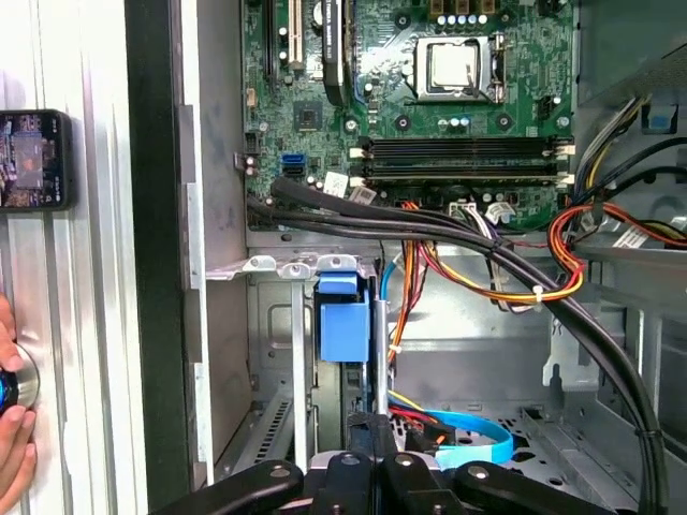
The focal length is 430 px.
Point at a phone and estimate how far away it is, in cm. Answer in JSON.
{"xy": [37, 165], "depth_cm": 33.4}
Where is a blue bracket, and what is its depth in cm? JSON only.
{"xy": [345, 321], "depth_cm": 18.7}
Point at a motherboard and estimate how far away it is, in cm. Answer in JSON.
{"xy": [384, 102], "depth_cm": 31.6}
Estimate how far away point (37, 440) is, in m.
0.362
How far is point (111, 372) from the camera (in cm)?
36.0
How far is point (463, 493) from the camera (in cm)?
9.7
